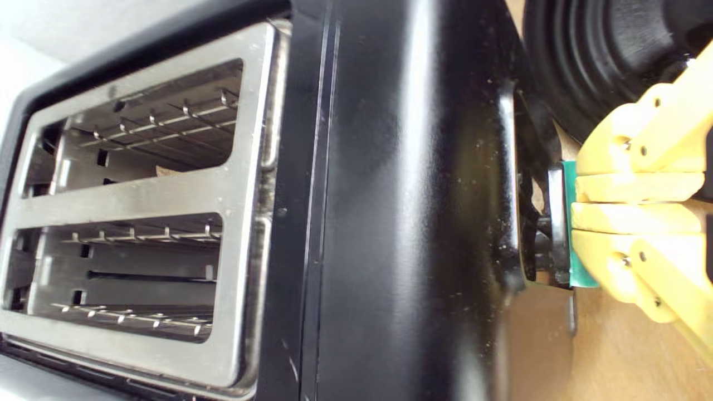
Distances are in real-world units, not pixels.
The segment joining pixel <639, 350> and pixel <36, 53> has a length of 27 inches.
The depth at pixel <607, 310> is 13 inches.
Along the camera's viewing axis, pixel <639, 350> is 12 inches out.
The image puts pixel <666, 361> at a depth of 12 inches.
